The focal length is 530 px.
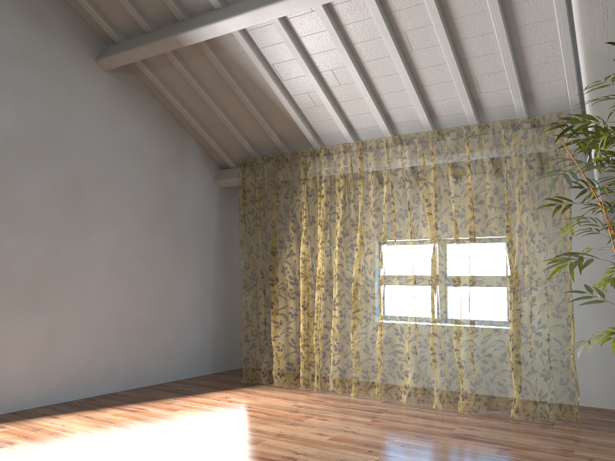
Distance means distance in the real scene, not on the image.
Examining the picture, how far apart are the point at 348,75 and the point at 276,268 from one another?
20.3 meters

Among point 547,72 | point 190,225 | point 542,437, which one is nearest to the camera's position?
point 542,437

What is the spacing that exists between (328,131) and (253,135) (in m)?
0.93

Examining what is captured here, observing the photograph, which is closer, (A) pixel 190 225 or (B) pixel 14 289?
(B) pixel 14 289

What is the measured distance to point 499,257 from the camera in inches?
467

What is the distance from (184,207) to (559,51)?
4132 millimetres

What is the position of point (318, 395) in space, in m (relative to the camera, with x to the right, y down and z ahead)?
(0.11, 1.64, 5.28)

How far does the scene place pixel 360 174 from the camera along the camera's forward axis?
73.6 feet

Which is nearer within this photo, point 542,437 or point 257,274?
point 542,437

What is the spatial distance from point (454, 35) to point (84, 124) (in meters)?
3.48

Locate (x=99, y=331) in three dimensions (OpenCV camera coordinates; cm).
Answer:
(-202, 98, 516)

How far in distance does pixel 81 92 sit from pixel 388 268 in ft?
33.2

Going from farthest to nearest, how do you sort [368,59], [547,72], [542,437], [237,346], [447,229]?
[447,229]
[237,346]
[368,59]
[547,72]
[542,437]

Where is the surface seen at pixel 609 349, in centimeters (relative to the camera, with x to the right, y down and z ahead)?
(278, 109, 489)

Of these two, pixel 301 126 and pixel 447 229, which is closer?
pixel 301 126

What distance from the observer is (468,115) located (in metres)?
4.90

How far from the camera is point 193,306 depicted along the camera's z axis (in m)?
6.26

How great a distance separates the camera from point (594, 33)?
3.33 m

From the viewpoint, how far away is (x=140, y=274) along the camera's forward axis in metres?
5.62

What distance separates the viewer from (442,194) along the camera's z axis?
506 inches

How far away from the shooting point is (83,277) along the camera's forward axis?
504cm

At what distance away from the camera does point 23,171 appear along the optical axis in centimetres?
459

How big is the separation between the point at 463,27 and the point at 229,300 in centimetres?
426
